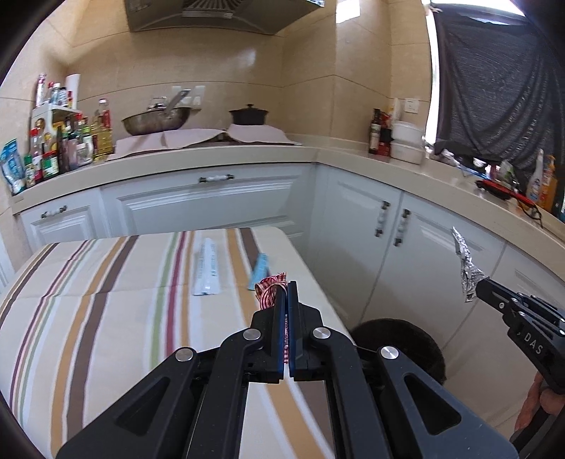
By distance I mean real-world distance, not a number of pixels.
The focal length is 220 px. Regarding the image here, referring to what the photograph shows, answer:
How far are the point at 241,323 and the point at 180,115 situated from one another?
2.631 ft

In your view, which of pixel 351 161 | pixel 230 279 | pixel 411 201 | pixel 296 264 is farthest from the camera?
pixel 351 161

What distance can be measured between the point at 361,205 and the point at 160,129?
2.604 feet

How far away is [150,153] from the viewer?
53.9 cm

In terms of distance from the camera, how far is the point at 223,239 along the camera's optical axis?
0.462 metres

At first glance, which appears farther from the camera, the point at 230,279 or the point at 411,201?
the point at 411,201

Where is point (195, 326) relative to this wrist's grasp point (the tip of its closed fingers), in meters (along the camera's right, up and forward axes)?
(-0.117, -0.081, 0.118)

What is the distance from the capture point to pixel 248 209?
0.781m

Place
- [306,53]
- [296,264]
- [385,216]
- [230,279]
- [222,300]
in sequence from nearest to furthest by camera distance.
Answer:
[222,300], [230,279], [296,264], [385,216], [306,53]

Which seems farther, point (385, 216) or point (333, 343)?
point (385, 216)

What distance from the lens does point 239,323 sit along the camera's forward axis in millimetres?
263

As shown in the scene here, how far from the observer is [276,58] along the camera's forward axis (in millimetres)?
1008

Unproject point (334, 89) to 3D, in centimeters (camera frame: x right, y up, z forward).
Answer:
(22.0, 66.6, 79.1)

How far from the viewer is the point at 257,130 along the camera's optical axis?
81.9 cm

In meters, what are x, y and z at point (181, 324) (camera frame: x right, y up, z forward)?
(-0.138, -0.115, 0.246)

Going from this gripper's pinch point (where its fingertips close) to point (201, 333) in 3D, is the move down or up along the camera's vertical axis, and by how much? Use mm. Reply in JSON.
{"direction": "down", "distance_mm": 86}

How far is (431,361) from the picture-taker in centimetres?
38.0

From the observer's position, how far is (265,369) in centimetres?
6.6

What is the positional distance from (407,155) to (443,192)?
548mm

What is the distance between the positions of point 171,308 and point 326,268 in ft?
2.487

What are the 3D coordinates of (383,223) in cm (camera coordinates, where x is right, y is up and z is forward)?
(30.6, 4.4, 63.2)

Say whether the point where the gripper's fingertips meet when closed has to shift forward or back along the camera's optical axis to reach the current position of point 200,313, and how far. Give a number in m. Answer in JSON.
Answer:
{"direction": "forward", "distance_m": 0.139}

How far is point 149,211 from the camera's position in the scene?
1.940ft

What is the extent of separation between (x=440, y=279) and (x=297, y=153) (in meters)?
0.642

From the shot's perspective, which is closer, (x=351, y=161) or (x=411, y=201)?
(x=411, y=201)

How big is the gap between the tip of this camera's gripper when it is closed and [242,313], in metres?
0.175

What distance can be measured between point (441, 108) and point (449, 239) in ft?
2.909
